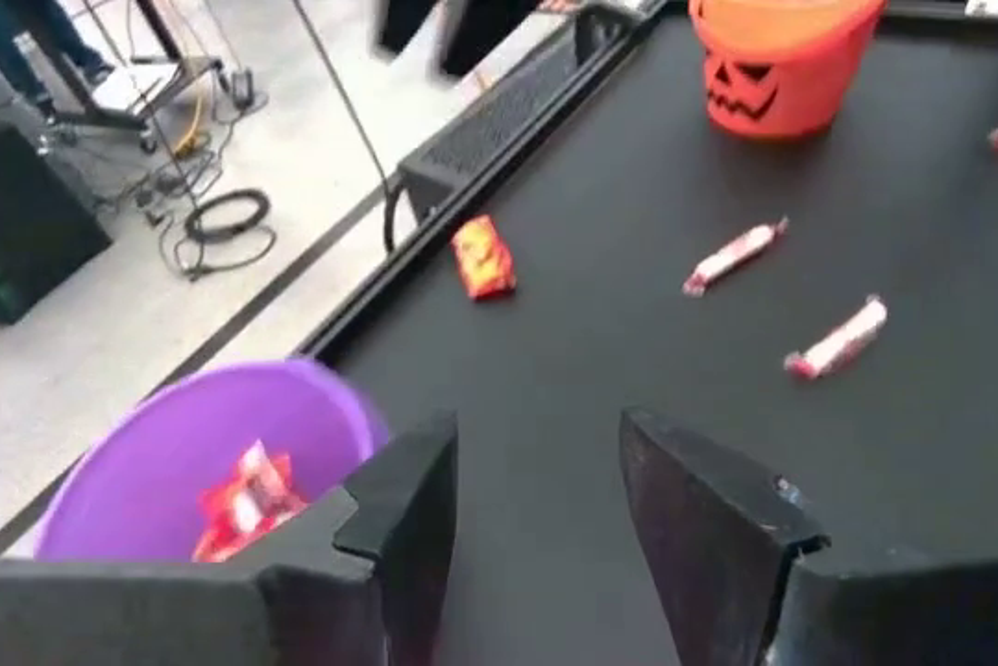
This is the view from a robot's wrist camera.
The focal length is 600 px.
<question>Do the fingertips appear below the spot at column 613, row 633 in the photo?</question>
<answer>no</answer>
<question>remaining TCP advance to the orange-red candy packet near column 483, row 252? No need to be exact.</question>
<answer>roughly 352 mm</answer>
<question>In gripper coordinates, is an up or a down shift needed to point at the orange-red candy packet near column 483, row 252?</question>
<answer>down</answer>
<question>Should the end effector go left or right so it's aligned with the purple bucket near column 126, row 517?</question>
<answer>left</answer>
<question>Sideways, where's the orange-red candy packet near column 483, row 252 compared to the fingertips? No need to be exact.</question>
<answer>left 10 mm</answer>
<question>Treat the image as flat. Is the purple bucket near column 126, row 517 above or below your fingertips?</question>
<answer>below</answer>
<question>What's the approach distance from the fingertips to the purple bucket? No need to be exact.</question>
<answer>roughly 137 mm</answer>
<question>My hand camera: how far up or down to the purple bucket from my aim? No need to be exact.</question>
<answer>down 119 mm</answer>
